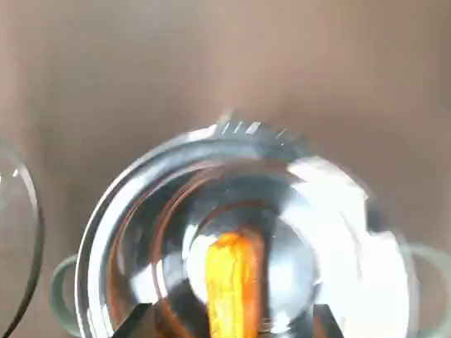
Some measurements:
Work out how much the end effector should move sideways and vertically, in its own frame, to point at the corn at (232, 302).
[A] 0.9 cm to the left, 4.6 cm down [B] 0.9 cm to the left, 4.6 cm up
A

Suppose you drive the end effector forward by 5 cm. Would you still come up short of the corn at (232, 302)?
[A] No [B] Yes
B

